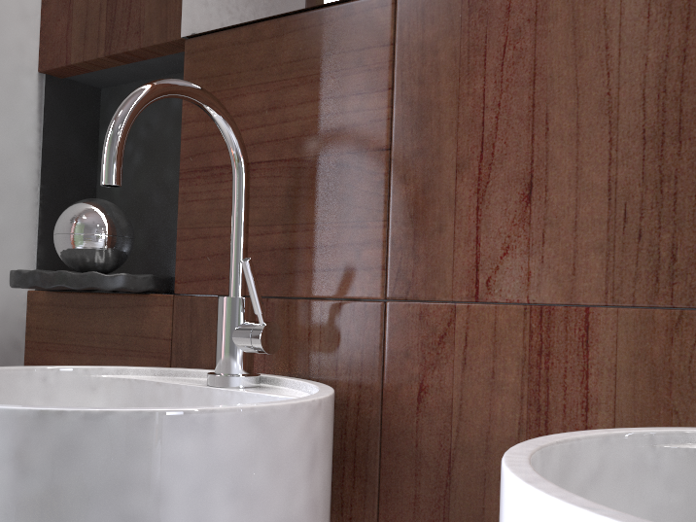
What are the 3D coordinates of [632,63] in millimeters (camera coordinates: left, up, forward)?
(-240, 167, 734)

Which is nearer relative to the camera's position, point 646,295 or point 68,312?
point 646,295

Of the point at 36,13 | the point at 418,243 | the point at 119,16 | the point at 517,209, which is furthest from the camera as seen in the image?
the point at 36,13

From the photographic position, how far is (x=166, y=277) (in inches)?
43.9

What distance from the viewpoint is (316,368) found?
92 centimetres

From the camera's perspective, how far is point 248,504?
0.65 metres

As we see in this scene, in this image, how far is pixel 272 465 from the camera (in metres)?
0.67

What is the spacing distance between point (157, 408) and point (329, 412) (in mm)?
188

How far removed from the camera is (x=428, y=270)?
2.76 ft

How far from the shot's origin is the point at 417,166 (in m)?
0.86

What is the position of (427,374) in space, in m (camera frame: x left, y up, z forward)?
(-0.08, -0.11, 0.83)

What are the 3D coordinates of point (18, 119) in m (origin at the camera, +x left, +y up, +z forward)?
(0.47, 0.20, 1.24)

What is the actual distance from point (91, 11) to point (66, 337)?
452mm

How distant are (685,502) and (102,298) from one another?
79 cm

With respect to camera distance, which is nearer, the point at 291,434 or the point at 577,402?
the point at 291,434

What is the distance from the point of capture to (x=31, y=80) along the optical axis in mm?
1257

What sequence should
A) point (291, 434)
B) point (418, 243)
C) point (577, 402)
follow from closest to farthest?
point (291, 434)
point (577, 402)
point (418, 243)

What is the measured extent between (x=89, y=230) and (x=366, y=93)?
0.42 metres

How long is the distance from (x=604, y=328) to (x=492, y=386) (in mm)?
119

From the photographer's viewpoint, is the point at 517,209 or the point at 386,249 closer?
the point at 517,209

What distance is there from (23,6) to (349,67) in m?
0.60

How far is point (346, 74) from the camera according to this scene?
0.92m

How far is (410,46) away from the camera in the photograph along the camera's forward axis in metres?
0.87
